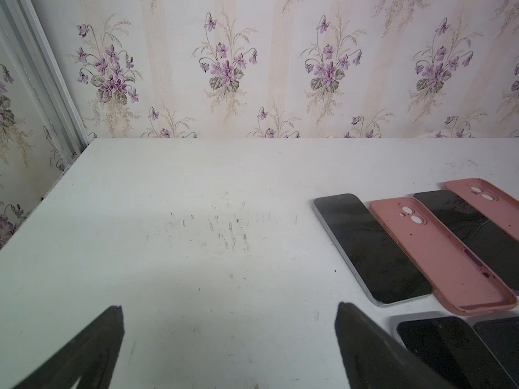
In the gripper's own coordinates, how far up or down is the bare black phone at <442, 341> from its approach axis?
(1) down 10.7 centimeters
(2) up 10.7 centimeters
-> 1
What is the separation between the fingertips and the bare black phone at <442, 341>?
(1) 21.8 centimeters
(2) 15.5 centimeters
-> 1
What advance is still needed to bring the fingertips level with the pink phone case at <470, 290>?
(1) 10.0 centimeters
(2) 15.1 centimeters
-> 1
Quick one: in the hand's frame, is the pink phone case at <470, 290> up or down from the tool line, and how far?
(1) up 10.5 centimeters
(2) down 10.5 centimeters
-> 2
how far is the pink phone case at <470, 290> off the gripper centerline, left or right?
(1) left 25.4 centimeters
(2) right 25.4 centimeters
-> 2
